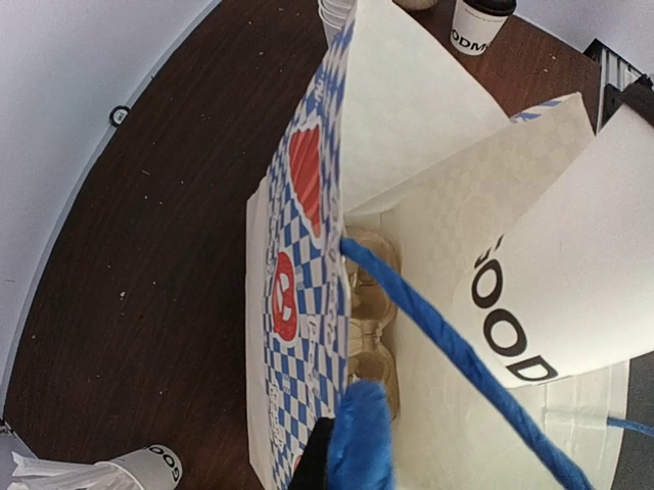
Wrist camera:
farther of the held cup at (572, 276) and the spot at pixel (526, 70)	the spot at pixel (526, 70)
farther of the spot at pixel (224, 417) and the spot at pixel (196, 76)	the spot at pixel (196, 76)
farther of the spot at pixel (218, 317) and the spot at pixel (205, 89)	the spot at pixel (205, 89)
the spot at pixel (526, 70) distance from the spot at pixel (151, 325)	0.684 m
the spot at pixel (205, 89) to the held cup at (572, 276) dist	0.528 m
